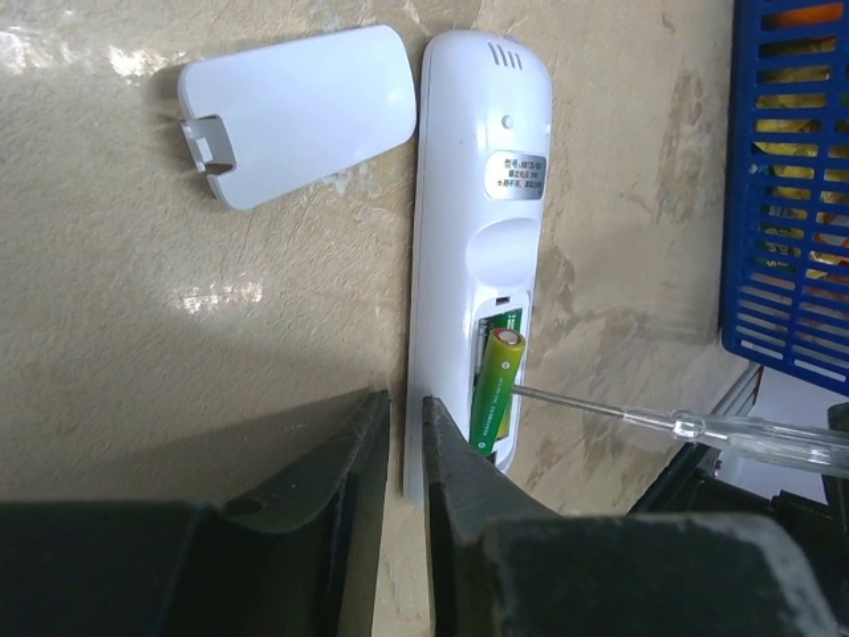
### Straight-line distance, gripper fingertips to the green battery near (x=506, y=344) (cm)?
3.4

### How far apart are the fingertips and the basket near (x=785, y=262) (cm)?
34.9

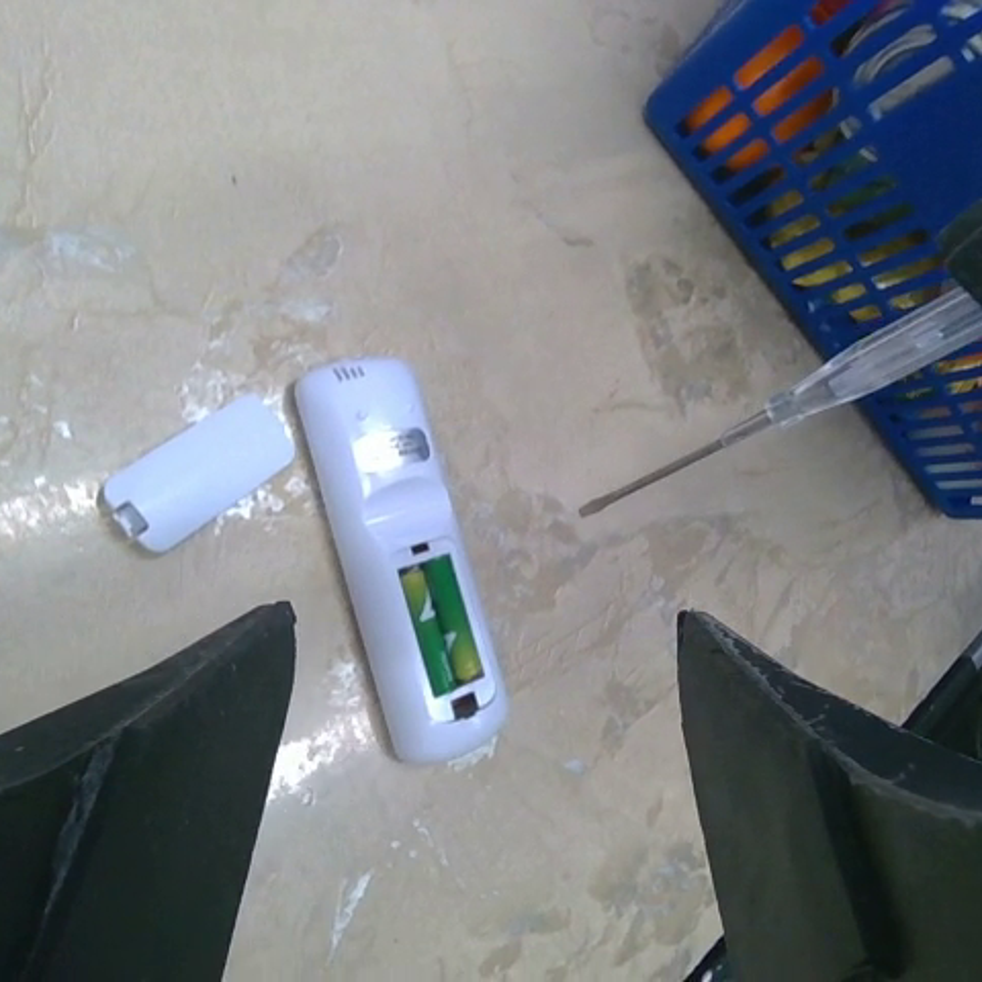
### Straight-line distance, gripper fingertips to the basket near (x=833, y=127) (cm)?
31.9

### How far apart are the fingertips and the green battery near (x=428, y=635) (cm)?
12.6

